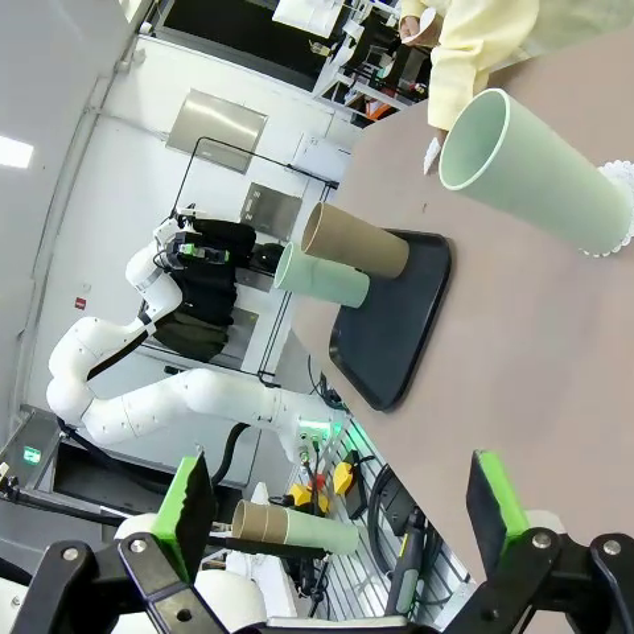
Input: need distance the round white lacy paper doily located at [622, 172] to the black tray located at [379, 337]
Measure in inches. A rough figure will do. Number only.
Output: 18
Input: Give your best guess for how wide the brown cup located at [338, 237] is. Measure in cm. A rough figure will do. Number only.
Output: 7
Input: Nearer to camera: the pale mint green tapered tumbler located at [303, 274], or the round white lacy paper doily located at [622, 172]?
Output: round white lacy paper doily
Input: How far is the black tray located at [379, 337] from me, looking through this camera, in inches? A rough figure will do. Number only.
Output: 30
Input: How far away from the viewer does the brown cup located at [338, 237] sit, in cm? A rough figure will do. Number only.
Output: 69
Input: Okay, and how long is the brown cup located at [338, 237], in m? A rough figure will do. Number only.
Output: 0.17
